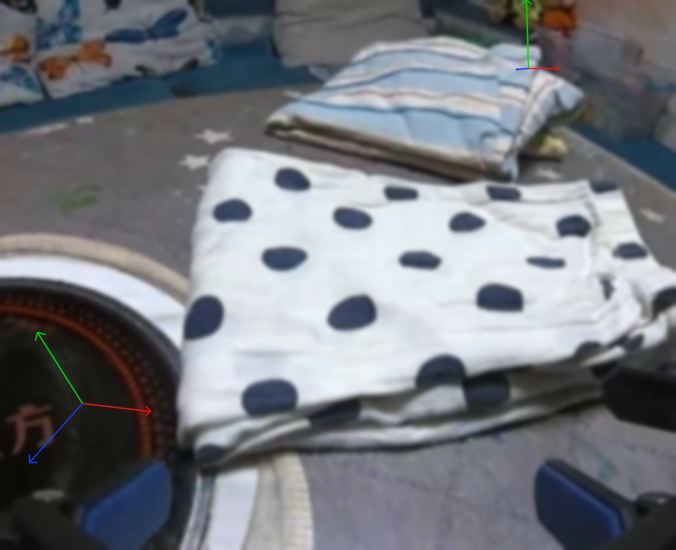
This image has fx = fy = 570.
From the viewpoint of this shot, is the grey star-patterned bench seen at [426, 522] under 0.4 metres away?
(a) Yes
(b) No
(a)
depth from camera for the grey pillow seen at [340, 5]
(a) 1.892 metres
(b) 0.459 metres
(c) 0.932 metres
(a)
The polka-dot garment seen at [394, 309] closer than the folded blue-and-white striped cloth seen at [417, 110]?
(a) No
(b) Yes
(b)
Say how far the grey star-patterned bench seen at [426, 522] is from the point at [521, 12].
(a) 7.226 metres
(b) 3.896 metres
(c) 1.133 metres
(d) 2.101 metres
(d)
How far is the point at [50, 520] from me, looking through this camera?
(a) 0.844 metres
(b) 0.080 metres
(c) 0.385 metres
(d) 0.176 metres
(b)
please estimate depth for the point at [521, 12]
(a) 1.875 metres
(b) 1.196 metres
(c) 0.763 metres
(a)
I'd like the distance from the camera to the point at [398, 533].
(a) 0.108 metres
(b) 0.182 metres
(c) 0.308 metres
(b)
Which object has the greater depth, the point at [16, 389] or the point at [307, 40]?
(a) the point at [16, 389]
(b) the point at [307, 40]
(b)
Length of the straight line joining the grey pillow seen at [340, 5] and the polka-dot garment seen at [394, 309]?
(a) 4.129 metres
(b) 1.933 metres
(b)
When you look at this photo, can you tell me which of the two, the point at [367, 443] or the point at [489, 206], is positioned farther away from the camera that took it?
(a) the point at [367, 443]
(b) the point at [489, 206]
(b)
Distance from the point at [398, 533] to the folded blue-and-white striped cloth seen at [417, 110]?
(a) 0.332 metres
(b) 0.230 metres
(a)
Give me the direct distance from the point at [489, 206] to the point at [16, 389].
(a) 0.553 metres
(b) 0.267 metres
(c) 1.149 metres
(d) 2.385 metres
(b)
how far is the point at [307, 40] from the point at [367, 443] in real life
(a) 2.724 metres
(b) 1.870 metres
(b)
